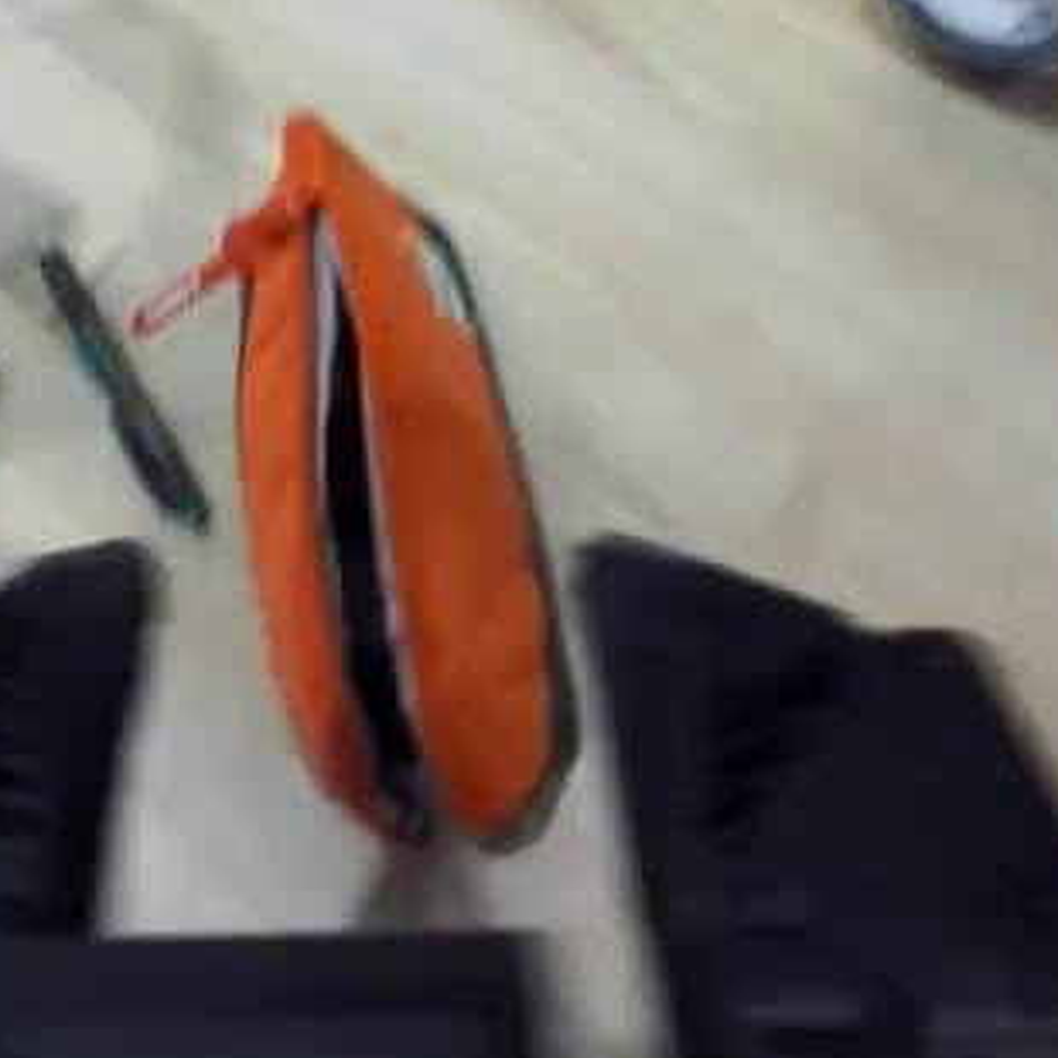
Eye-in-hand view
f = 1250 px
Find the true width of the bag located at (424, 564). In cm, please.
Approx. 8.6 cm
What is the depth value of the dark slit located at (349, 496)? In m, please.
Approx. 0.322 m
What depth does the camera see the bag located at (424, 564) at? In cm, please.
Approx. 33.2 cm
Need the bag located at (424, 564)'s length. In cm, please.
Approx. 20.3 cm
